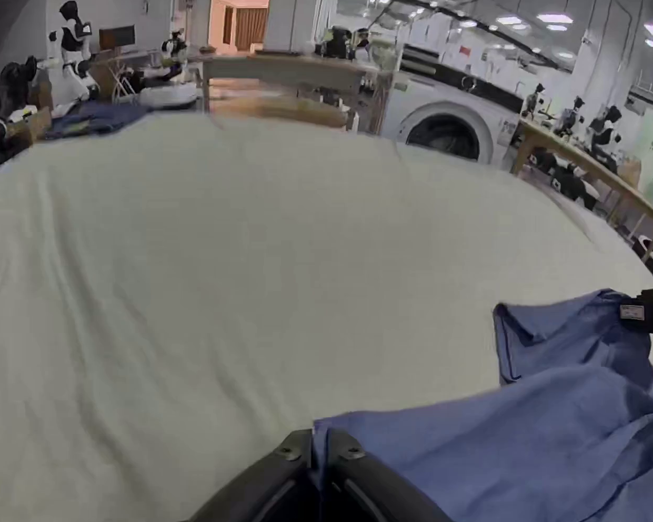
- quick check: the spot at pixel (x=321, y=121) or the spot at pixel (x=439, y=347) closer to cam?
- The spot at pixel (x=439, y=347) is closer.
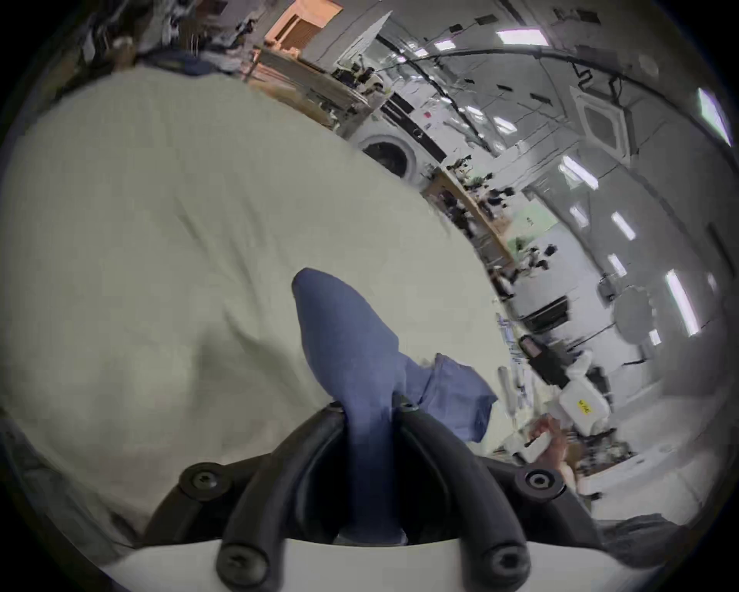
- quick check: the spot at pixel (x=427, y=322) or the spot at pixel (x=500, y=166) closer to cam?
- The spot at pixel (x=427, y=322) is closer.
